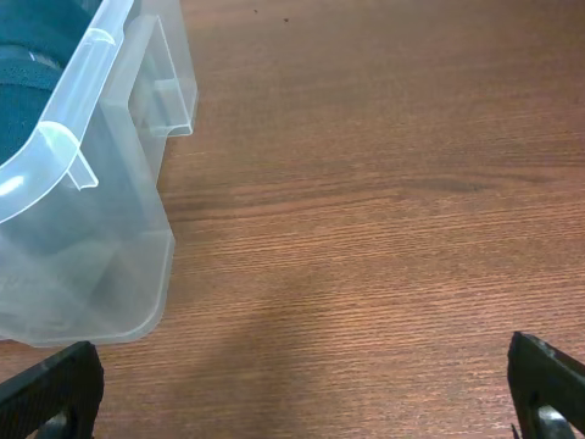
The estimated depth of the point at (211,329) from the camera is 225mm.
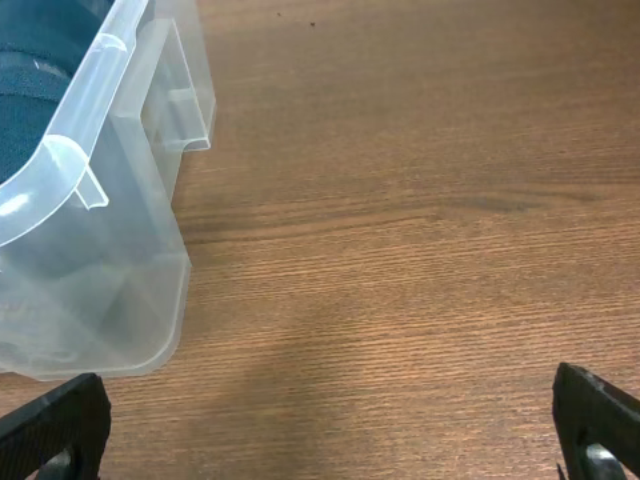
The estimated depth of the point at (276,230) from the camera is 276mm.
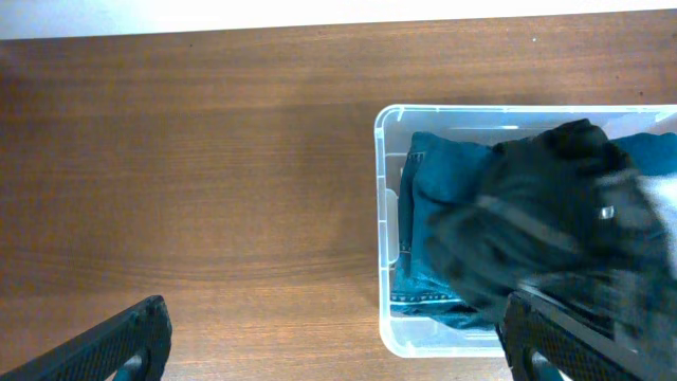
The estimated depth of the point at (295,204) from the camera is 517mm.
